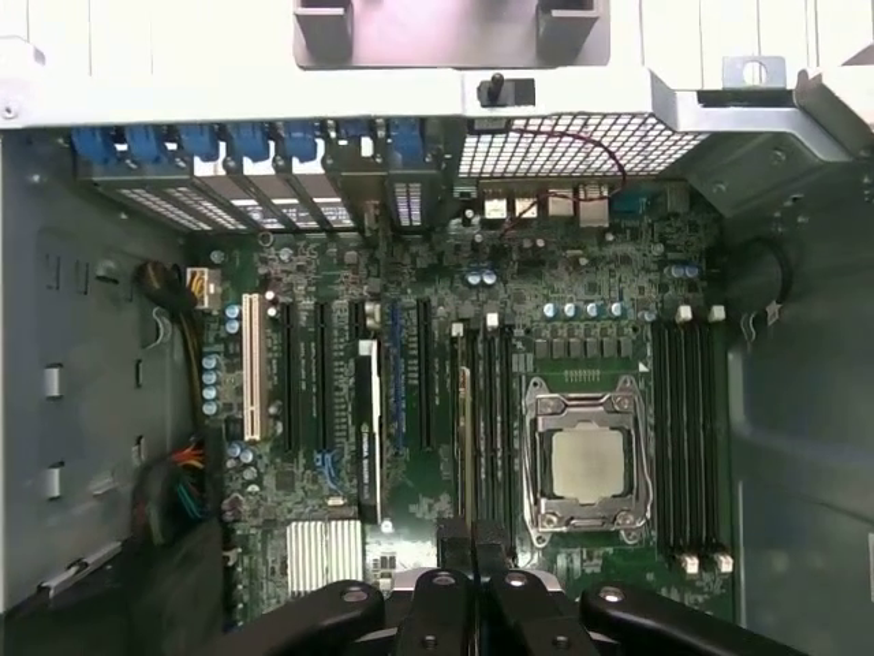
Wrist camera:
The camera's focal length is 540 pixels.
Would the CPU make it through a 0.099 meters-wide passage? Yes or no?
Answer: Yes.
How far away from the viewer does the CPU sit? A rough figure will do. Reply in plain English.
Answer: The depth of the CPU is 0.32 meters.
